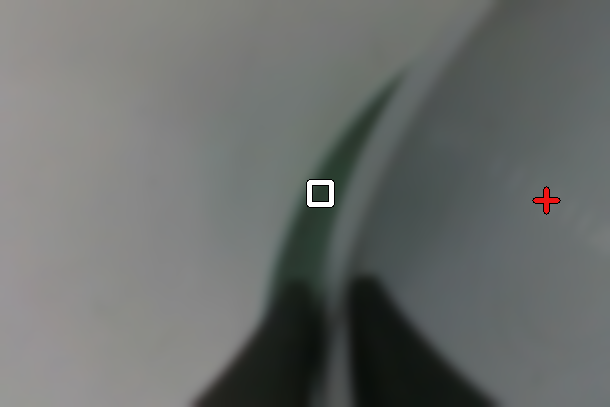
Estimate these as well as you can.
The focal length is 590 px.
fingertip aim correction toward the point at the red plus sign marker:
right by 0.06 m / up by 0.01 m
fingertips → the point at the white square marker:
0.05 m
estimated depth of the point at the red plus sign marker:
0.16 m
